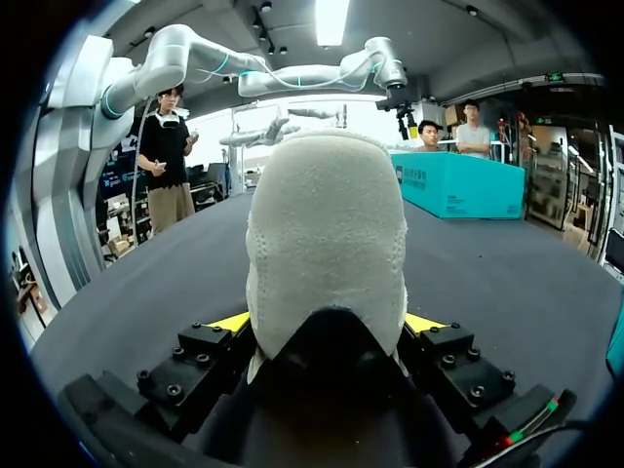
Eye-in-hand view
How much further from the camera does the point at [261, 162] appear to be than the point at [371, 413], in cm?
approximately 417.5 cm
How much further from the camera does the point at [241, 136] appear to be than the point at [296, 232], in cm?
approximately 157.0 cm
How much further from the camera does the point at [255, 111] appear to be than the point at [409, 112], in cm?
approximately 127.2 cm
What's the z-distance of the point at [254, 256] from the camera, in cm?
approximately 6.9 cm
